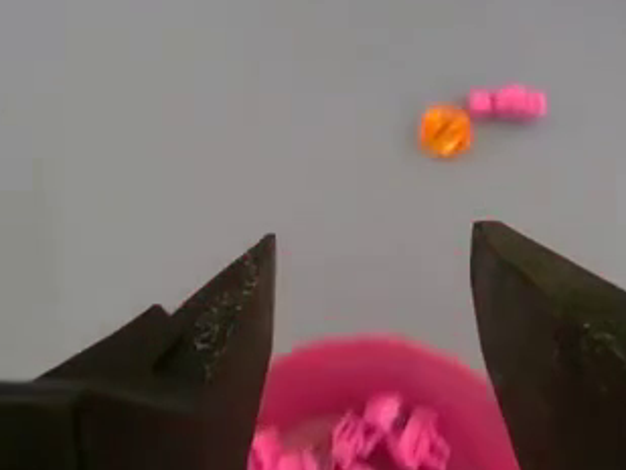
Which side should I shove the magenta trinket from, right or left, so it slides out of the frame across the more distant side edge?
Answer:
Right.
If the wrist turned the camera toward the orange bead located at [442, 132], would it be turning left or right?
Answer:
Right.
